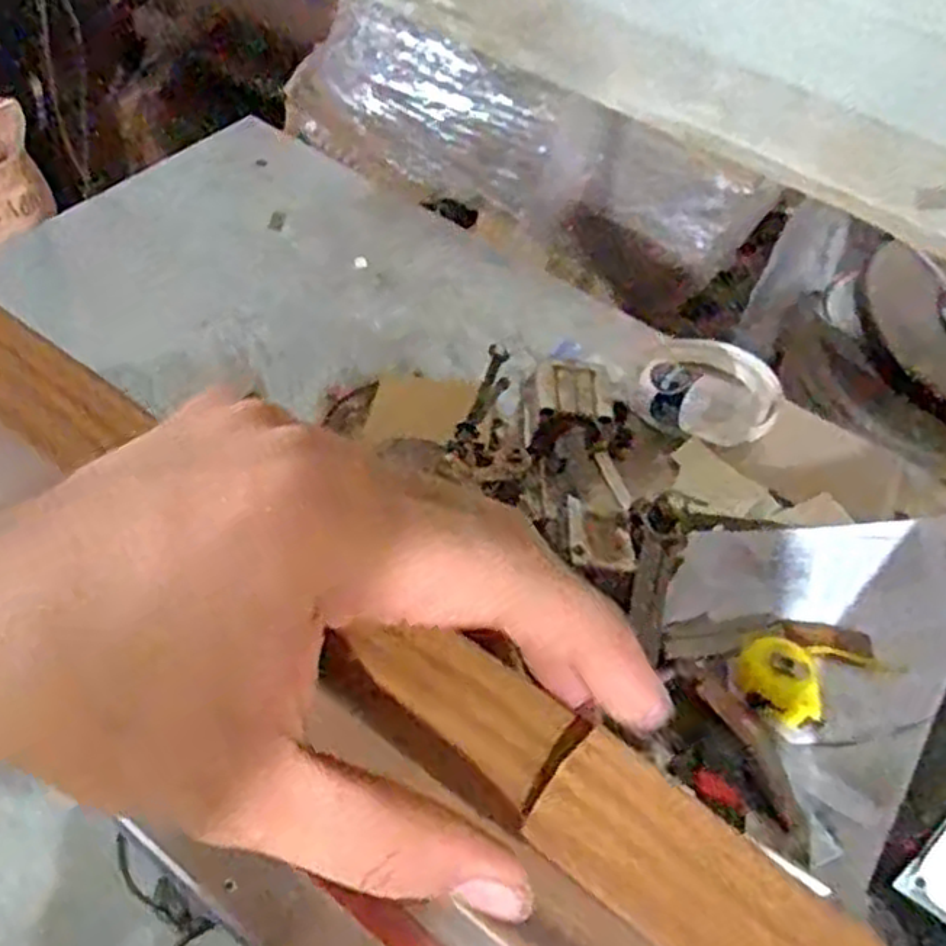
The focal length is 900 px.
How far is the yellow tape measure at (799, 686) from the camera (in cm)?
83.0
